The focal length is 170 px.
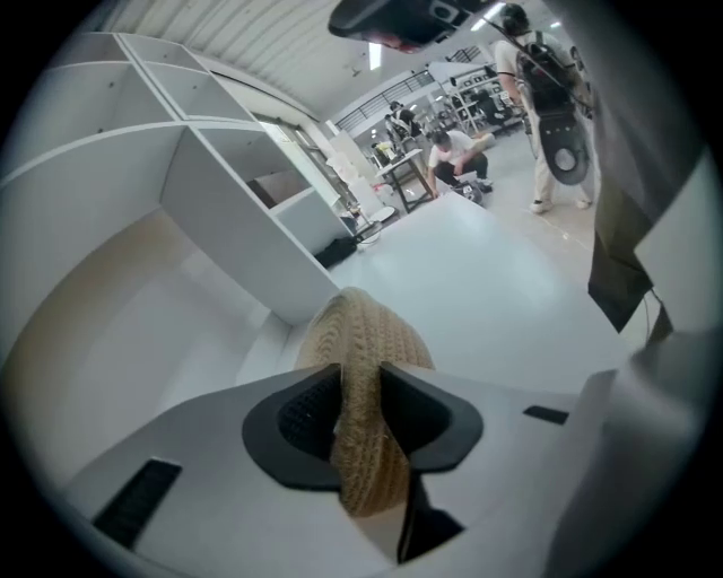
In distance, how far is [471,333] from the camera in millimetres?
180

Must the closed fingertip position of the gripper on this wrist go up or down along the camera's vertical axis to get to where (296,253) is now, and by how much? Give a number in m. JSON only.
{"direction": "up", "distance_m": 0.111}

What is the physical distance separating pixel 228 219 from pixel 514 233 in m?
0.522

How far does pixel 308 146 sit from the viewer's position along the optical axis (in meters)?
2.695

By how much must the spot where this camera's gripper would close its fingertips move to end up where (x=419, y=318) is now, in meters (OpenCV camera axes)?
(0.081, 0.000, 0.132)

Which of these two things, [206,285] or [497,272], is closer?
[497,272]

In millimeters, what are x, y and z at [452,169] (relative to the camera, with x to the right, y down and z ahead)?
(1257, -1551, 1897)

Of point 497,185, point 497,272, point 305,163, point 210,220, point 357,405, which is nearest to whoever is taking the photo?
point 357,405

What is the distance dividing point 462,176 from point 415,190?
110.8 cm

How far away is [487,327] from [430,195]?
107.53 inches

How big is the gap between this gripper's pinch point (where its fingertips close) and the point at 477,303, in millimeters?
175

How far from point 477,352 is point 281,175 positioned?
0.505 meters

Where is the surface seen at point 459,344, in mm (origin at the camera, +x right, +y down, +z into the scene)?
(119, 74, 181)

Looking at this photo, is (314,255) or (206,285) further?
(314,255)

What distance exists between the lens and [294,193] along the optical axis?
369 millimetres

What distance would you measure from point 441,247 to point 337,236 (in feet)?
1.176

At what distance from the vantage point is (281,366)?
0.370 meters

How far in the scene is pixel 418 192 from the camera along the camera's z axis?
2.729m

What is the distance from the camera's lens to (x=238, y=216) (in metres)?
0.267

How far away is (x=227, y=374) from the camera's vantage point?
0.333 metres

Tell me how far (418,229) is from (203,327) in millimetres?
608

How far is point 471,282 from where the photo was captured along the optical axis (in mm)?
226

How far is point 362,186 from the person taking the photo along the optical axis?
7.506 ft

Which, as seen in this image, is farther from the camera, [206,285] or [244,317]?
[244,317]

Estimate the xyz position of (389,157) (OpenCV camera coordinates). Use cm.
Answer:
(43.1, -187.9, 217.5)

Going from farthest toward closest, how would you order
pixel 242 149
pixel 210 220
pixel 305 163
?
pixel 305 163, pixel 242 149, pixel 210 220

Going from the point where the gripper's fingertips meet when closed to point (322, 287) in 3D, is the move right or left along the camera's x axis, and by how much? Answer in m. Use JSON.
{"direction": "left", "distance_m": 0.090}
